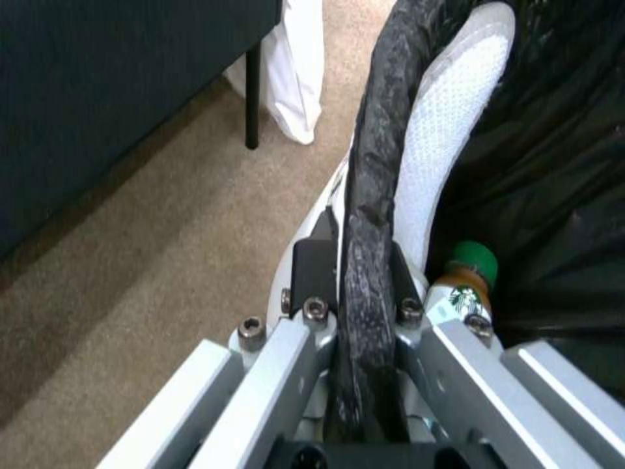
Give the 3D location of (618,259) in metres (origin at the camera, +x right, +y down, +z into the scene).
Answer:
(0.211, 0.013, 0.217)

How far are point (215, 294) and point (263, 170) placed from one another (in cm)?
21.2

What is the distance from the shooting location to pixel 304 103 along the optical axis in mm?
568

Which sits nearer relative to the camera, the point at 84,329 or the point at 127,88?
the point at 127,88

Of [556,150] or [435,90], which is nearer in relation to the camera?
[435,90]

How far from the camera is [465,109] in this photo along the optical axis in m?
0.154

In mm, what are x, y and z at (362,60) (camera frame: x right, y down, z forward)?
(133, -342, 836)

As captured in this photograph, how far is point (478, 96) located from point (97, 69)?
310mm

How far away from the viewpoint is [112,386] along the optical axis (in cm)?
41.2

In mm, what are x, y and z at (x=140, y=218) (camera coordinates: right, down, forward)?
(-282, -19, 521)

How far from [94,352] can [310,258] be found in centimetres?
43.9

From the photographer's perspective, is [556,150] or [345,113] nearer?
[556,150]

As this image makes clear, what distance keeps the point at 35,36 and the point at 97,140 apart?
9.9 centimetres

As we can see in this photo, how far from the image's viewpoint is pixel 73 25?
25.1 cm

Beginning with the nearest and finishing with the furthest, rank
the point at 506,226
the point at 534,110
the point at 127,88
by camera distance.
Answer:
the point at 534,110, the point at 506,226, the point at 127,88

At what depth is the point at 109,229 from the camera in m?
0.502

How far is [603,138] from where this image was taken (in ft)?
0.659

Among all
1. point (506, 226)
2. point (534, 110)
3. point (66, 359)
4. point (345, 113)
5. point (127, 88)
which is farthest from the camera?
point (345, 113)

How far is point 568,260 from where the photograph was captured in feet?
0.786

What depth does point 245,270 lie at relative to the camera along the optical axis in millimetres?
519

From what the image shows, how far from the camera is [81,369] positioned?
0.413m

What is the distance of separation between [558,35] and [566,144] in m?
0.065

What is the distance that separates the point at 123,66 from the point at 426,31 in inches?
11.74
